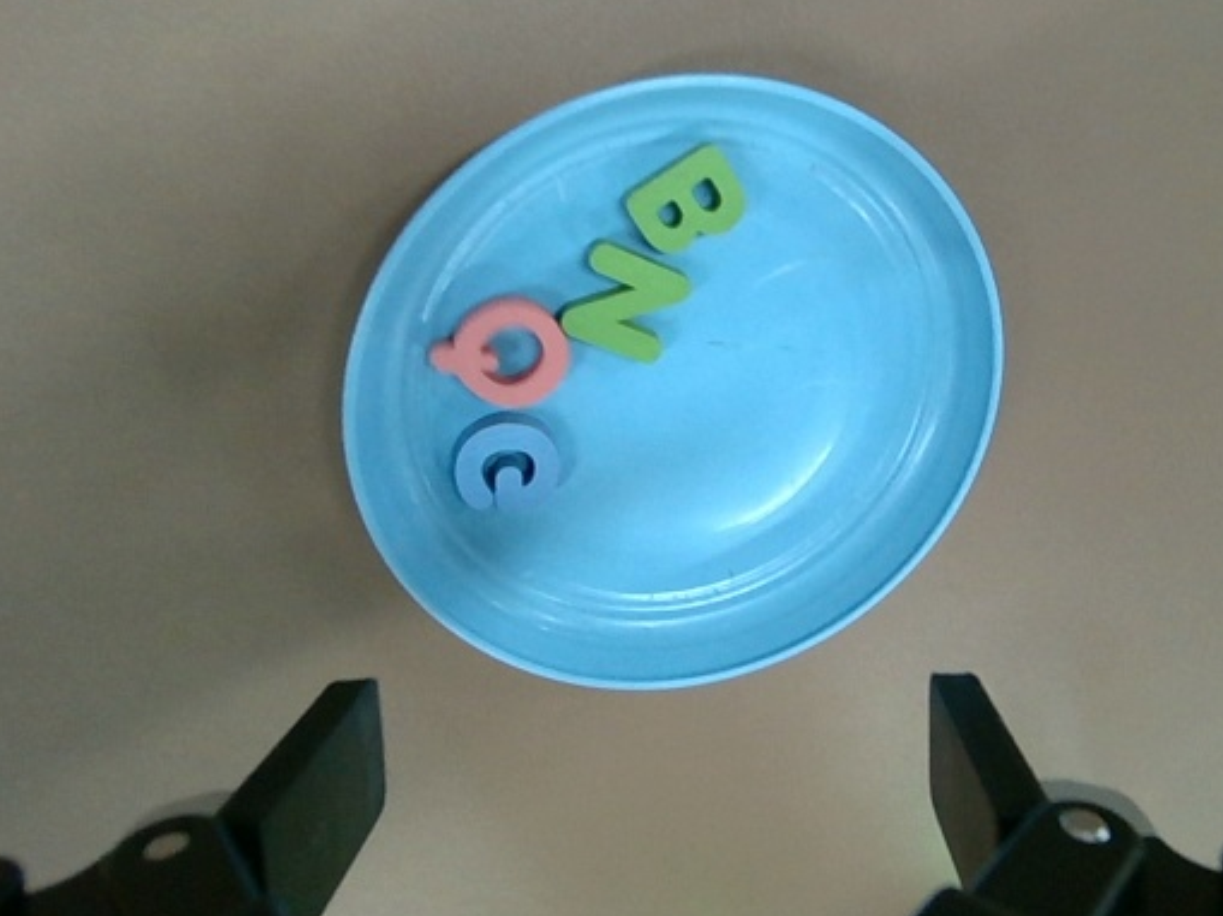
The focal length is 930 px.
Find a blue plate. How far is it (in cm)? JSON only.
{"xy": [762, 477], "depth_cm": 31.0}
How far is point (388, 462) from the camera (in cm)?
26.1
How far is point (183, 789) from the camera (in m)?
0.306
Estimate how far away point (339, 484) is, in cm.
27.9
